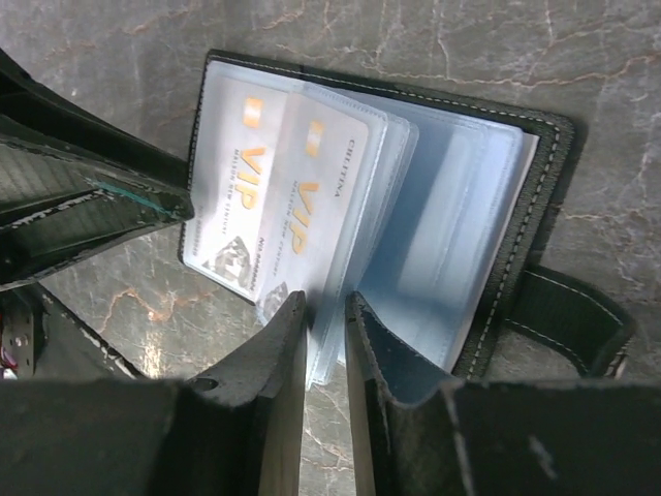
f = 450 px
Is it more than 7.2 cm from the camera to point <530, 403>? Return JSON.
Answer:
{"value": false}
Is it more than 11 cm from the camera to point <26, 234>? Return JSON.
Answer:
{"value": true}
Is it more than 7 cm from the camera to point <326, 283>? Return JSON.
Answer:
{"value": true}
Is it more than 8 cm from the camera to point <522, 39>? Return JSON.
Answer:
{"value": true}
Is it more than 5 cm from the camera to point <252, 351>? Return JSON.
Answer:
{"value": true}
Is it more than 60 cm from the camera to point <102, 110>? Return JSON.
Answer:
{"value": false}
